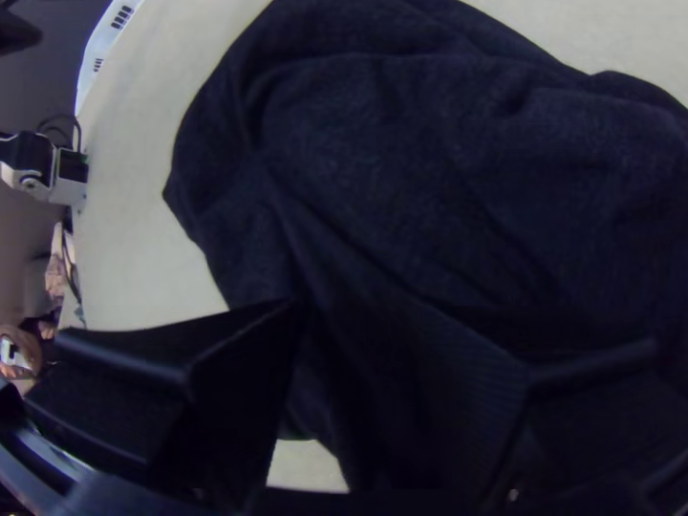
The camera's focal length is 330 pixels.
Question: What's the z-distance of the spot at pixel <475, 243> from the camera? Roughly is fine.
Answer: 0.11 m

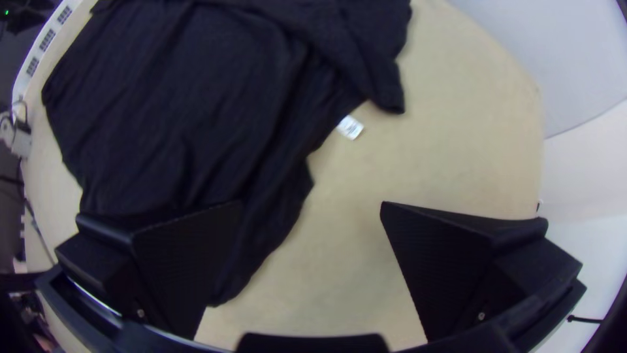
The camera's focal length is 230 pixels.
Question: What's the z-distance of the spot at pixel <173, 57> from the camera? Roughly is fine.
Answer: 0.22 m

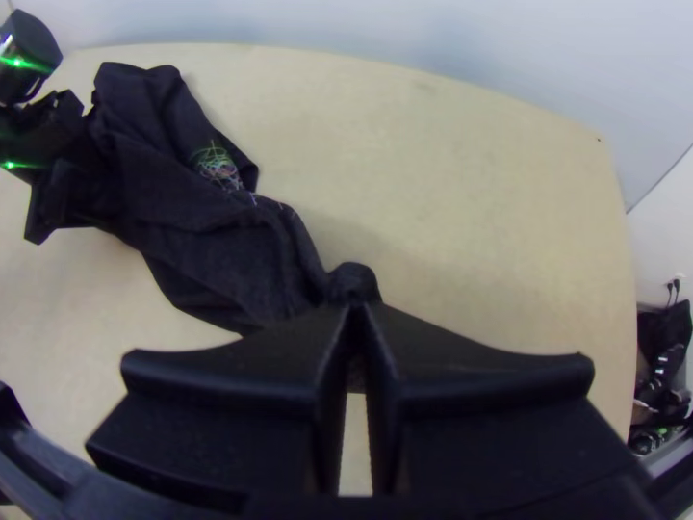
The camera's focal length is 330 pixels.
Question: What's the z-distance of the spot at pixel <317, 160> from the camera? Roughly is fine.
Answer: 0.35 m

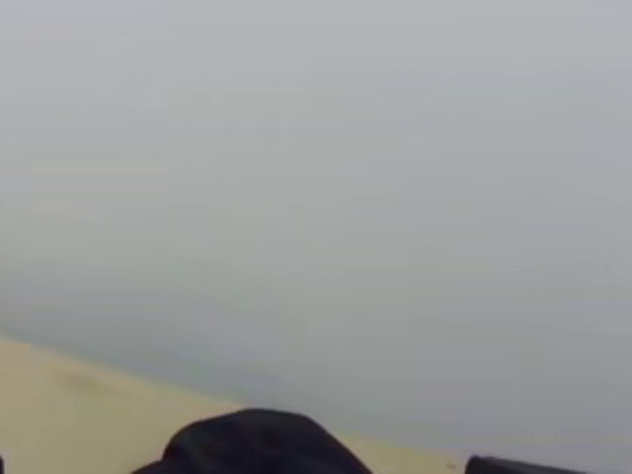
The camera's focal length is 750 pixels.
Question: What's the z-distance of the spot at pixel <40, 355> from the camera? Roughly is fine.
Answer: 0.52 m

